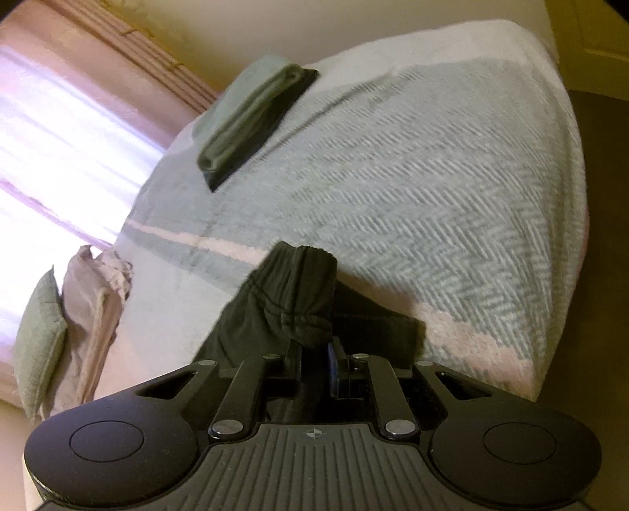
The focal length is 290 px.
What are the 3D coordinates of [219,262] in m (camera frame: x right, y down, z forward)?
(-0.125, 0.000, 0.397)

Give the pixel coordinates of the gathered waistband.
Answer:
[302,298]

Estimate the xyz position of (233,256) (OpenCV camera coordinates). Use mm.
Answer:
(-101, -9, 382)

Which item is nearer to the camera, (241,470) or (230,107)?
(241,470)

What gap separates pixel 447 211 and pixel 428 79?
0.690ft

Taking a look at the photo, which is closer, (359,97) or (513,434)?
(513,434)

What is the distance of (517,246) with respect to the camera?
0.149 m

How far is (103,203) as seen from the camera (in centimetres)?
136.8

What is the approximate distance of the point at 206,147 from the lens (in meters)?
0.528

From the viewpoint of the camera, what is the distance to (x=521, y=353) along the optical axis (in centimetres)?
12.8

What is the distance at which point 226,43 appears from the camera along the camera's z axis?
108.9 centimetres

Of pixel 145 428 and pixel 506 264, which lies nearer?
pixel 145 428

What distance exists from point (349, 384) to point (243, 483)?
5.5 centimetres

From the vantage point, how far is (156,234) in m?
0.692

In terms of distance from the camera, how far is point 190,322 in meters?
0.387

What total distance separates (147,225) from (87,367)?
473 mm

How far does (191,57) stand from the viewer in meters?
1.121

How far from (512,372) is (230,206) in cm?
43.8
